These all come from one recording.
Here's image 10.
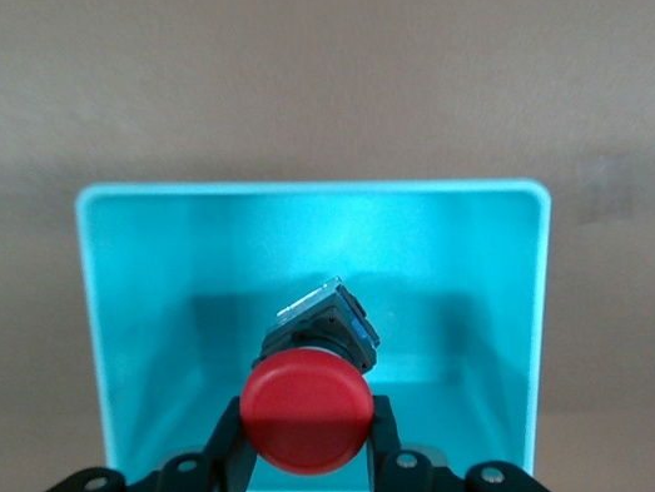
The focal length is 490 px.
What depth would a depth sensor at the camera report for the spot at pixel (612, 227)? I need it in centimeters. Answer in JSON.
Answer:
{"answer_cm": 21.0}
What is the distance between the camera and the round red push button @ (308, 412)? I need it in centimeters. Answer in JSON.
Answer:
{"answer_cm": 13.7}
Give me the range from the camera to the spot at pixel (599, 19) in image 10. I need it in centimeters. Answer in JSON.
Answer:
{"answer_cm": 19.3}
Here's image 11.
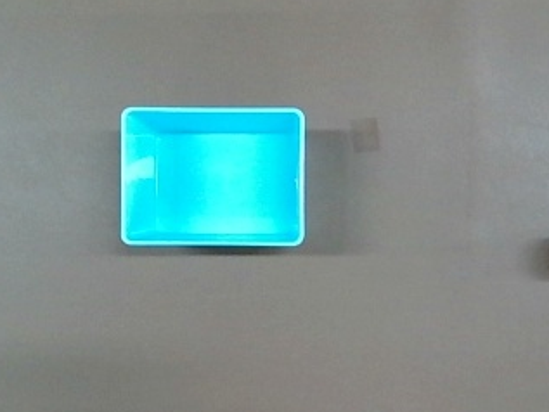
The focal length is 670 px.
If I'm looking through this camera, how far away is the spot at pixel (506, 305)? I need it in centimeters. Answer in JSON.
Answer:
{"answer_cm": 57.8}
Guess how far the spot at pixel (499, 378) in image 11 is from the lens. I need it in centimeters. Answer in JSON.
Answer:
{"answer_cm": 57.5}
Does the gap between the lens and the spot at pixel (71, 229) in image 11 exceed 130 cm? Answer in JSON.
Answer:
{"answer": false}
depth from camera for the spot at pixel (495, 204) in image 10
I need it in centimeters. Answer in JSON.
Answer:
{"answer_cm": 18.2}
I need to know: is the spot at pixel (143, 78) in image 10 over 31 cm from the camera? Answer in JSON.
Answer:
{"answer": false}
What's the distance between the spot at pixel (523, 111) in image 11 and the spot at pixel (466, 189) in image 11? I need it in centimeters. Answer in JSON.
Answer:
{"answer_cm": 8.6}
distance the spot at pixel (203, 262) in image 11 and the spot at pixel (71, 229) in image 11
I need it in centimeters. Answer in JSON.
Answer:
{"answer_cm": 12.0}
